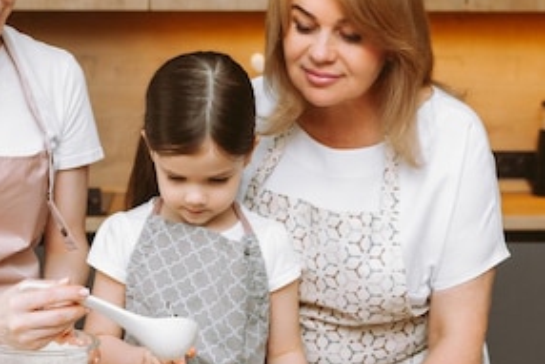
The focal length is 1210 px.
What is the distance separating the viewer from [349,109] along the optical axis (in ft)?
5.59

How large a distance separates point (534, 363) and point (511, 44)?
0.99 m

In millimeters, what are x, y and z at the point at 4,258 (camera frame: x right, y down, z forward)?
(-366, 104, 1625)

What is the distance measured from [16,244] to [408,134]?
55cm

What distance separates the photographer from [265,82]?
1703 millimetres

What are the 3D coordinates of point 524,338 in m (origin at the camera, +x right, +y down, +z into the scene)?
(0.61, 0.38, 2.95)

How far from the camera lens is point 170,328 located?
125 cm

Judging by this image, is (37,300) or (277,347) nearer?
(37,300)

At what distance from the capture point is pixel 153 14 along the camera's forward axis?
3.39 m

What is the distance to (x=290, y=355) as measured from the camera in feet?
5.17

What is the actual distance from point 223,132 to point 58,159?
0.31 m

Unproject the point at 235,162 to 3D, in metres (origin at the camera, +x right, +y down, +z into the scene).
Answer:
(-0.05, -0.02, 1.52)

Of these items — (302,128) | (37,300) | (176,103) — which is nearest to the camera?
(37,300)

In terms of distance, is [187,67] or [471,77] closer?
[187,67]

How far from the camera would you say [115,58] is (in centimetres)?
338

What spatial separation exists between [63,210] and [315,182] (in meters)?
0.36

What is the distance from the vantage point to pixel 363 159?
1.67m

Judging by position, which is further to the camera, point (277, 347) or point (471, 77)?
point (471, 77)

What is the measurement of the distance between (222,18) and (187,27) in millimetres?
100

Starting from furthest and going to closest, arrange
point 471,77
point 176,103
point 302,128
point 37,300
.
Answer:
point 471,77
point 302,128
point 176,103
point 37,300

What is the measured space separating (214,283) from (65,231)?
0.23 meters

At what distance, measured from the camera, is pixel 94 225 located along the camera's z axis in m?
2.78

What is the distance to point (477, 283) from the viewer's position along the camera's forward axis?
5.28 ft
